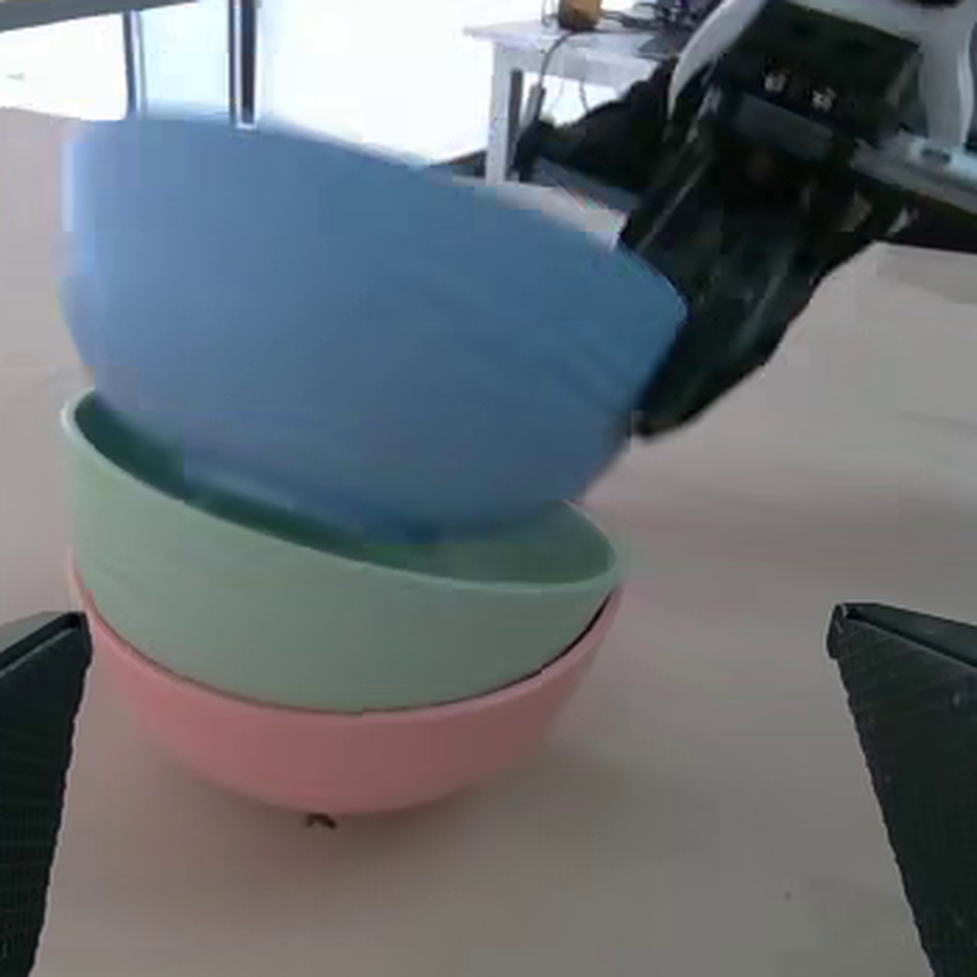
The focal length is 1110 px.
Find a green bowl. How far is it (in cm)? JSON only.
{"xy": [255, 601], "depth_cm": 20.8}
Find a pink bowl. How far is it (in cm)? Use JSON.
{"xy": [280, 755], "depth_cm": 22.5}
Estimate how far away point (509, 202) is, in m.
0.184
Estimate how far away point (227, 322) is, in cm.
19.2
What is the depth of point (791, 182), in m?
0.244
